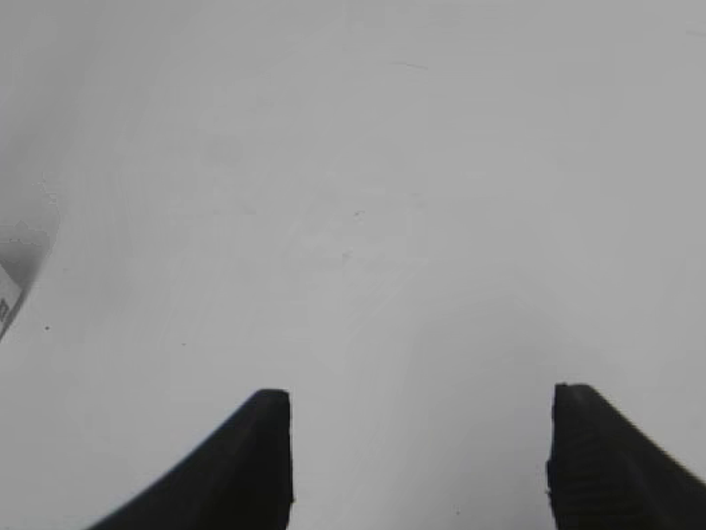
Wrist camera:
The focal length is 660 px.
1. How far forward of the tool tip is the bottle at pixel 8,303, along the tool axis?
26.6 cm from the fingertips.
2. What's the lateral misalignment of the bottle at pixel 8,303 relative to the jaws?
It's 24.4 cm to the left.
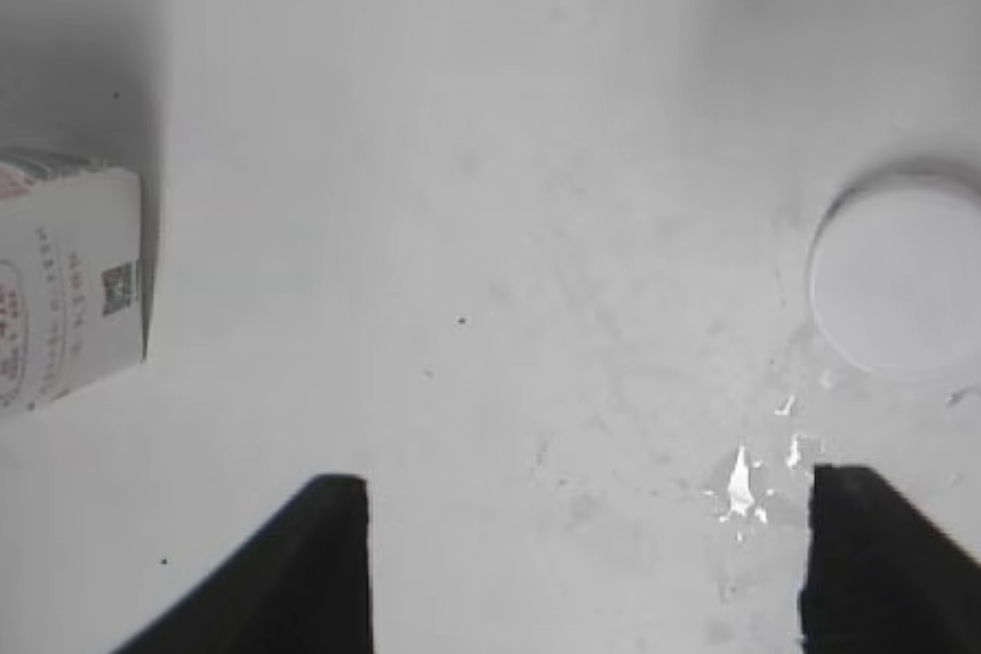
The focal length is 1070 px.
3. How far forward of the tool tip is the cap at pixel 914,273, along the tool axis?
9.3 cm from the fingertips.
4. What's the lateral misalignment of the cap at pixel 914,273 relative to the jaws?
It's 6.4 cm to the right.
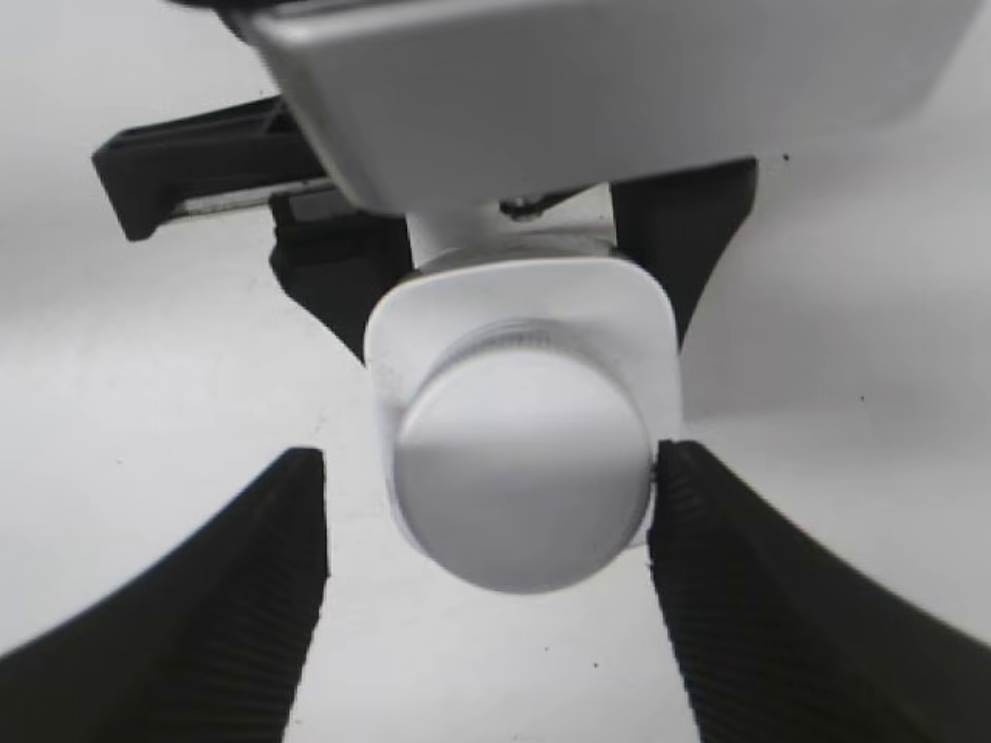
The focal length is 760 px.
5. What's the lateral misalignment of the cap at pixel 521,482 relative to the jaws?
It's 0.4 cm to the right.
